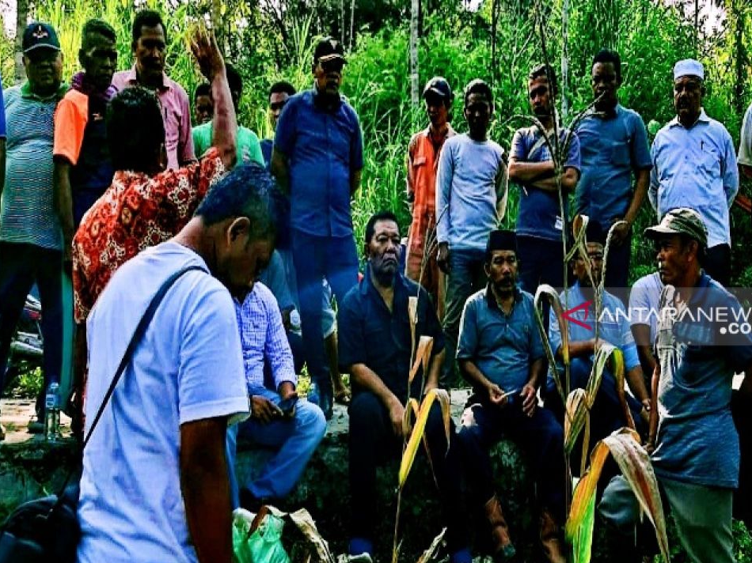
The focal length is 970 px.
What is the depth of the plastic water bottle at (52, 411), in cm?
451.2
